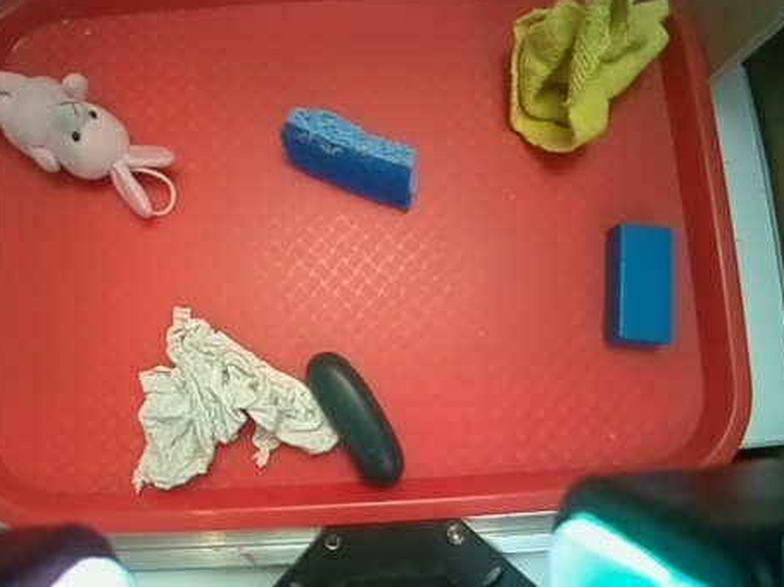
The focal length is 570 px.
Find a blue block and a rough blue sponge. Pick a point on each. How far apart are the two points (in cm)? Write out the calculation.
Blue block: pixel (641, 249), depth ≈ 30.9 cm
Rough blue sponge: pixel (330, 149), depth ≈ 30.1 cm
Gap across the image ≈ 17.9 cm
Depth gap = 30.9 - 30.1 = 0.8 cm
Straight-line distance = sqrt(gap across the image^2 + depth gap^2) = sqrt(17.9^2 + 0.8^2) = 17.9 cm
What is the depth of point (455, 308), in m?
0.314
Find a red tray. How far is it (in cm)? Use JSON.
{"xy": [465, 301], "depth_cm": 31.4}
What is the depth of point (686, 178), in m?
0.319
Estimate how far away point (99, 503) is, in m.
0.293
